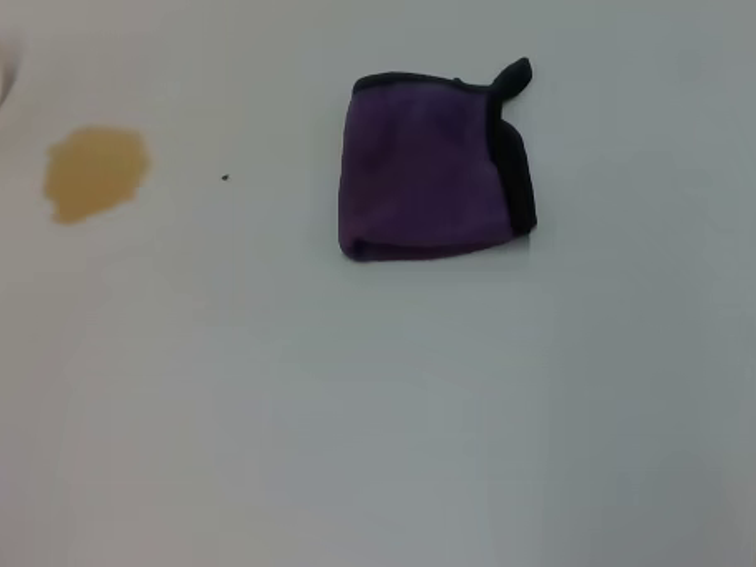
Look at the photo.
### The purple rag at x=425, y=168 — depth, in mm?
Around 576 millimeters.

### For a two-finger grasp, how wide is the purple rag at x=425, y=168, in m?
Something like 0.107 meters.

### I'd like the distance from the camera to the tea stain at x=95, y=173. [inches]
23.4 inches or so.

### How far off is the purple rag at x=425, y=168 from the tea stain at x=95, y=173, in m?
Just about 0.194 meters.

